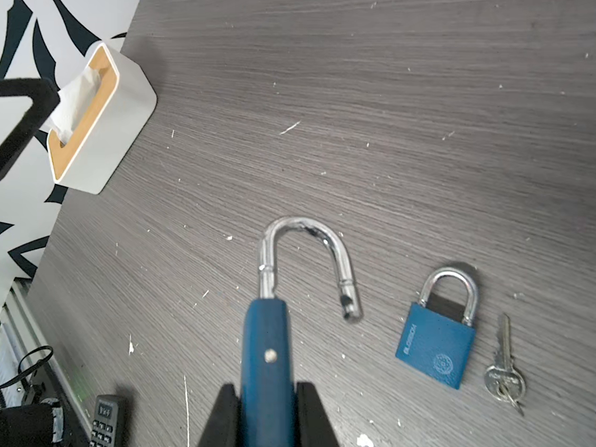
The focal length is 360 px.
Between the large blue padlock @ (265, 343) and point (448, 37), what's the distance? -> 26.9 cm
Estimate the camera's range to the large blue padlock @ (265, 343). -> 8.8 cm
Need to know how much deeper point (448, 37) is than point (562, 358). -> 6.4 cm
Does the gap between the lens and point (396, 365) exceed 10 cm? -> Yes
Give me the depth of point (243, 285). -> 32.8 cm
